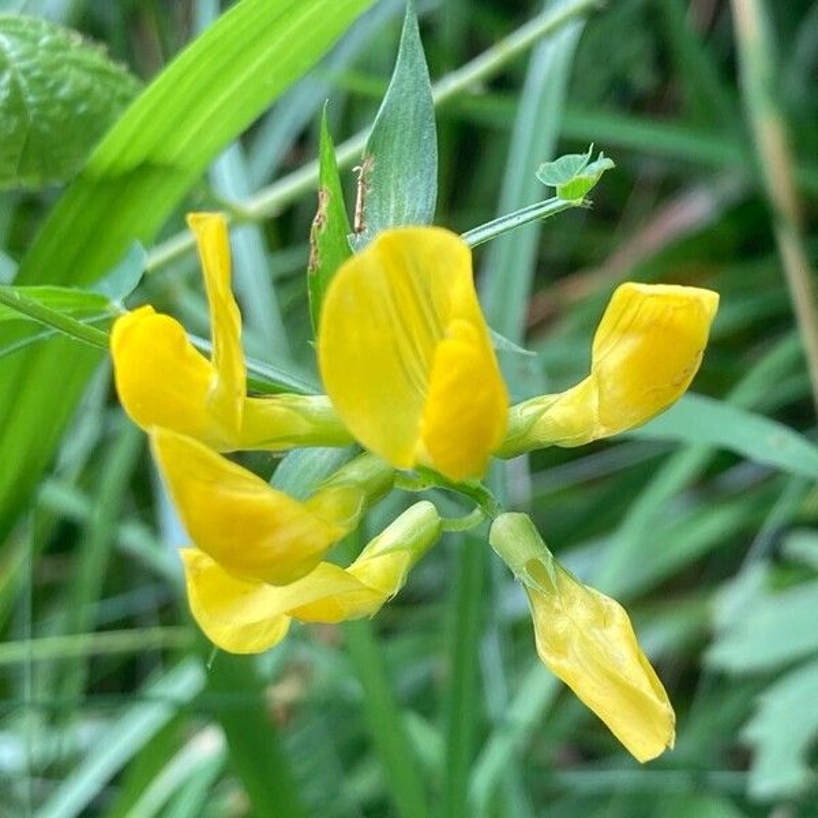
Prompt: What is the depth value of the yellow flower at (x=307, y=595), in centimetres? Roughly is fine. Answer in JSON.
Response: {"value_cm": 12}

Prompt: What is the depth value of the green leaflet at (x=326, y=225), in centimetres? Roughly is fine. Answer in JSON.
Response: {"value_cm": 12}

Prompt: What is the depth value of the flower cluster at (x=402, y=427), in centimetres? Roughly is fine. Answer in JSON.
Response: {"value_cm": 11}

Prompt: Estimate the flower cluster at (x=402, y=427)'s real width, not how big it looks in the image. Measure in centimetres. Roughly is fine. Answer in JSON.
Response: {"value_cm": 3}

